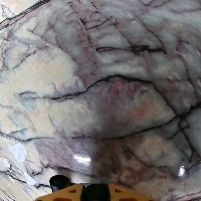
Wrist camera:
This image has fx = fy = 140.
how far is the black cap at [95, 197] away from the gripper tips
1.6 cm
